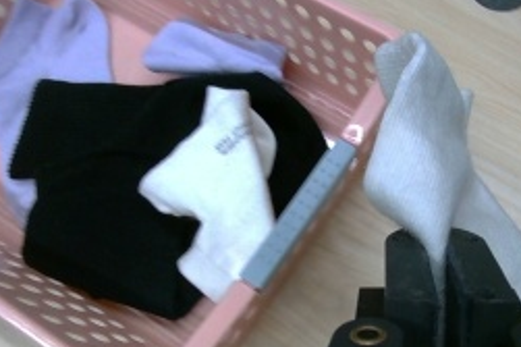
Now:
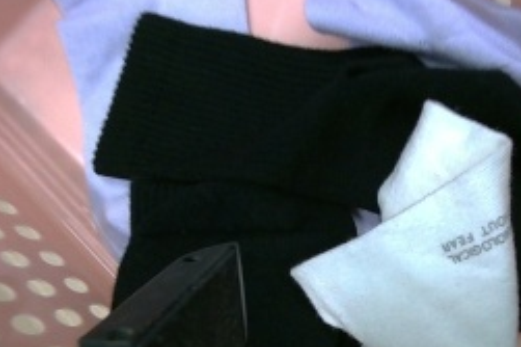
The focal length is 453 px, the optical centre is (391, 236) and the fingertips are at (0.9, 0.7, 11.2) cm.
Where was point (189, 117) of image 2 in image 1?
[74, 131]
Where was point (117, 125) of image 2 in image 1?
[25, 145]
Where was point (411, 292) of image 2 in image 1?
[201, 175]
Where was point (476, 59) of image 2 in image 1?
[243, 68]
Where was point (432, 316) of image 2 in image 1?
[215, 185]
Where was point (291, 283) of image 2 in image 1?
[140, 199]
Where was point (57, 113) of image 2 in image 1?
out of view
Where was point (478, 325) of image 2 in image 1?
[240, 183]
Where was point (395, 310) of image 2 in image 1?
[194, 186]
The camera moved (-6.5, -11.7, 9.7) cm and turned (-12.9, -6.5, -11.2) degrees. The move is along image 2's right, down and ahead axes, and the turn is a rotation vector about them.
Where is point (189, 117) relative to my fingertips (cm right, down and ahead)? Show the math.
In image 1: (74, 131)
Lens distortion: small
Without the rotation = (74, 131) rotated by (12.9, 6.5, 11.2) degrees = (156, -31)
Disparity in y = -31 − 117 = -148 px
Pixels from centre = -31 − 236 = -267 px
Depth = (focal length × move down − pixels from centre × move ahead) / disparity = (453 × (-11.7) − (-267) × 9.7) / (-148) = (-5300.1 − (-2589.9)) / (-148) = -2710.2 / (-148) = 18.3 cm
Right of the camera = (x − centre x) × depth / focal length = (189 − 391) × 18.3 / 453 = -8.2 cm
Down from the camera = (y − centre y) × depth / focal length = (117 − 236) × 18.3 / 453 = -4.8 cm
Offset = (right, down, depth) − fingertips = (-8.2, -4.8, 18.3) − (0.9, 0.7, 11.2) = (-9.1, -5.5, 7.1) cm
Between the fingers? no
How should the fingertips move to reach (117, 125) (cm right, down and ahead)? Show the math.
In image 1: (25, 145)
Lens distortion: small
Without the rotation = (25, 145) rotated by (12.9, 6.5, 11.2) degrees = (109, -23)
Disparity in y = -23 − 125 = -148 px
Pixels from centre = -23 − 236 = -259 px
Depth = (focal length × move down − pixels from centre × move ahead) / disparity = (453 × (-11.7) − (-259) × 9.7) / (-148) = (-5300.1 − (-2512.3)) / (-148) = -2787.8 / (-148) = 18.8 cm
Right of the camera ≈ -11.5 cm
Down from the camera ≈ -4.7 cm
Offset = (right, down, depth) − fingertips = (-11.5, -4.7, 18.8) − (0.9, 0.7, 11.2) = (-12.4, -5.4, 7.6) cm
Between the fingers? no
